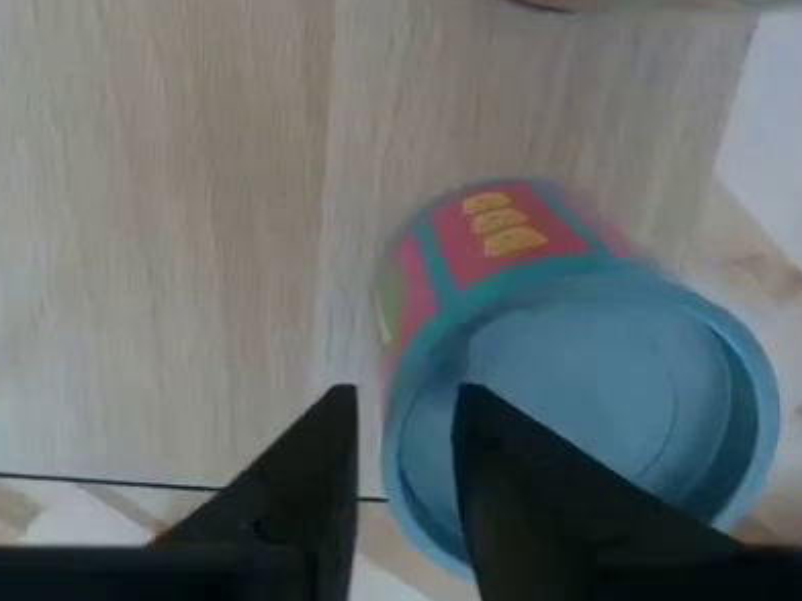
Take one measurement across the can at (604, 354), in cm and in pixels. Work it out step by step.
Real span ≈ 5.9 cm
Endpoints: (384, 394), (747, 329)
Span in the image = √((747 − 384)² + (394 − 329)²) = 369 px
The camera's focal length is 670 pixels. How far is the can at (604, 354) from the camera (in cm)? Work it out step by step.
Depth = focal length × real span / span in the image = 670 × 5.9 / 369 = 10.7 cm
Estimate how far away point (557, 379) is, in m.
0.121
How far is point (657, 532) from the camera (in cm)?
6.0
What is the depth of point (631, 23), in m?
0.139
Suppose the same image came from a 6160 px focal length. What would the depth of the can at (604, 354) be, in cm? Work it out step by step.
Depth = focal length × real span / span in the image = 6160 × 5.9 / 369 = 98.5 cm
